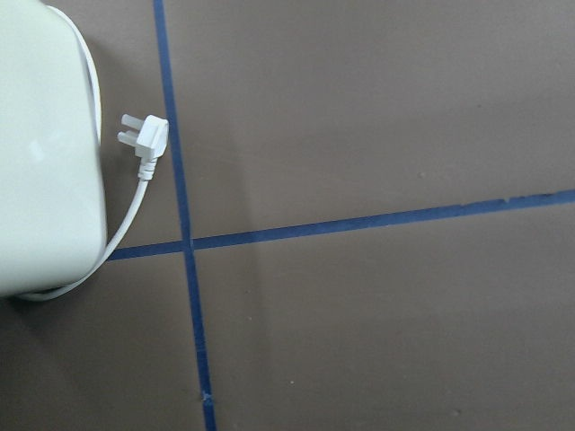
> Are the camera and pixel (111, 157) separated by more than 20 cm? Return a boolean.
true
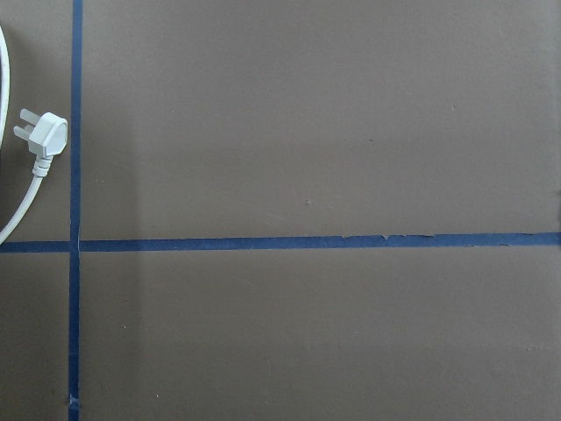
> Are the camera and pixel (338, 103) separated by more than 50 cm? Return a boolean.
false
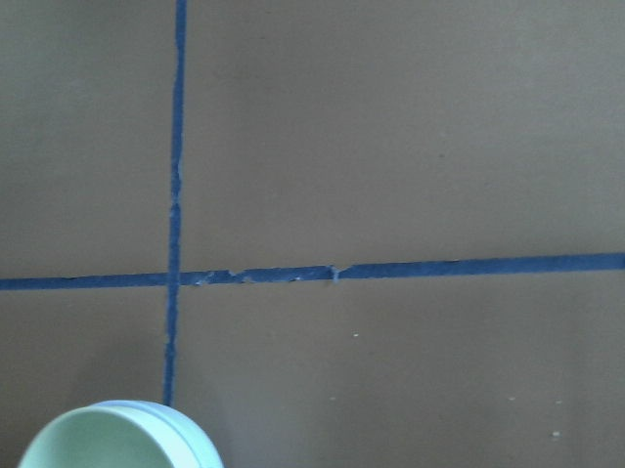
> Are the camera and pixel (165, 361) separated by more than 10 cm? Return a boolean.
true
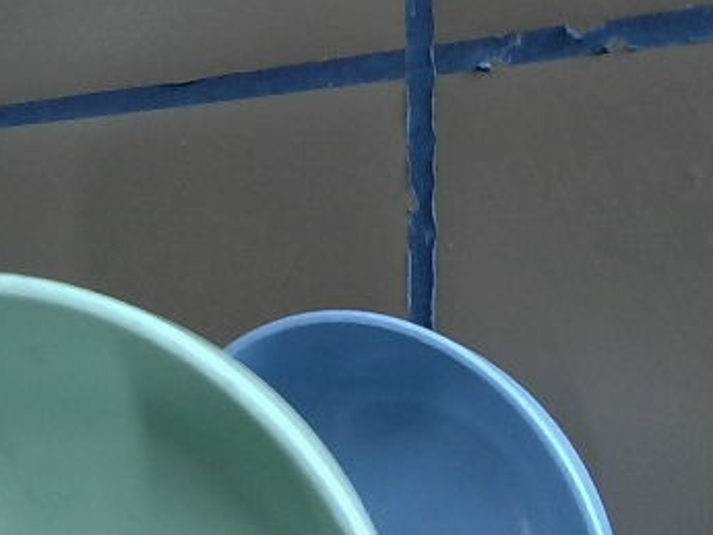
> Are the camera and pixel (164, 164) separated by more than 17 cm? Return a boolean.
true
